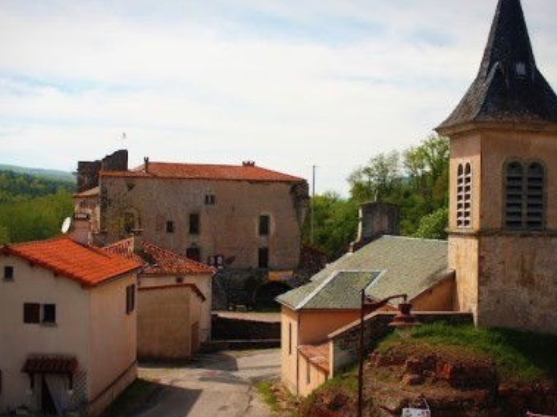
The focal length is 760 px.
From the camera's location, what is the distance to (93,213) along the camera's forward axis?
5707 centimetres

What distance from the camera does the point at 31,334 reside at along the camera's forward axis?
2495 centimetres

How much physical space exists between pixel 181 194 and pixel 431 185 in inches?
1262

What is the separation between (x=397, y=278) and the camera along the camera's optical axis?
90.0 ft

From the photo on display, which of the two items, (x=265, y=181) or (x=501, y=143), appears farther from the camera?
(x=265, y=181)

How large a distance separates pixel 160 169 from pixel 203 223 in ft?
17.3

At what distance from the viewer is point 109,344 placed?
27.5 metres

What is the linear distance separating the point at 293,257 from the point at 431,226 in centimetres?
1096

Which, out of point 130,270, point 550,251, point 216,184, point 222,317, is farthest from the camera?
point 216,184

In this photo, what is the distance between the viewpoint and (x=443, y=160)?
7626cm

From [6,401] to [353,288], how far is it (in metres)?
12.8

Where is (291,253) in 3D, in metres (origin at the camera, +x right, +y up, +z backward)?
(1.03, -3.45, -58.07)

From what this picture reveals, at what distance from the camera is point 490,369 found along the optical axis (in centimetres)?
2109

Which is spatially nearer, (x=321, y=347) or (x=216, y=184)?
(x=321, y=347)

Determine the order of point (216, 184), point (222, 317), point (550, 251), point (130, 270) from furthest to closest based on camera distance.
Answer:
1. point (216, 184)
2. point (222, 317)
3. point (130, 270)
4. point (550, 251)

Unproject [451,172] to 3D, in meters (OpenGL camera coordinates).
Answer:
(5.83, 1.21, -25.25)

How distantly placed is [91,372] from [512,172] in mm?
15071

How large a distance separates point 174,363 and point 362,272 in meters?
12.2

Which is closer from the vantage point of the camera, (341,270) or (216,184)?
(341,270)

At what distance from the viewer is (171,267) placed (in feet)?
133

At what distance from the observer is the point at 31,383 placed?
80.9ft

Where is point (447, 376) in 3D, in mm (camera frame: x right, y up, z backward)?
(4706, -4686, -20831)

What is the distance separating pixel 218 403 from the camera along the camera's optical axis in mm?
28353
